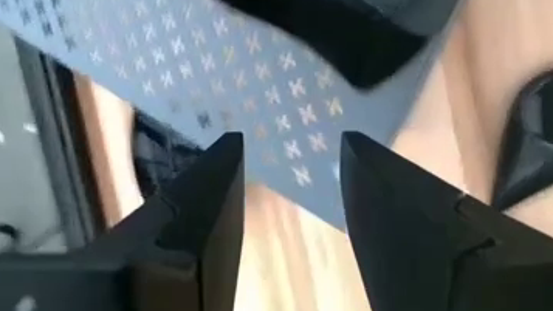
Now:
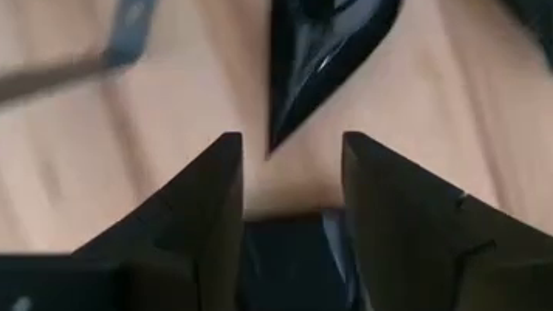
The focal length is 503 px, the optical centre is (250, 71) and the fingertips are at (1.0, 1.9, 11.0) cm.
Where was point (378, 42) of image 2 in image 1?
out of view
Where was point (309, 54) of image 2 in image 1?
[529, 156]
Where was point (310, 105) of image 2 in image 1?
[524, 193]
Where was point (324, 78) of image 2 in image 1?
[538, 176]
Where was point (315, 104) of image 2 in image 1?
[528, 193]
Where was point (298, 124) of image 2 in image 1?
[512, 204]
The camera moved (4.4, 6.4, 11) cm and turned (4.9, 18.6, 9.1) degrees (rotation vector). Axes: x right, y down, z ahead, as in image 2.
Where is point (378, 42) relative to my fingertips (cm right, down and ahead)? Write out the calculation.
Same point in image 1: out of view, so can't triangulate
Depth by eye ≈ 20.0 cm
Right of the camera = (x - centre x) · depth / focal length = (378 - 250) · 20.0 / 503 = 5.1 cm
Down from the camera = (y - centre y) · depth / focal length = (42 - 71) · 20.0 / 503 = -1.2 cm
Offset = (right, down, depth) - fingertips = (5.1, -1.2, 20.0) - (1.0, 1.9, 11.0) = (4.1, -3.1, 9.0) cm
Between the fingers? no
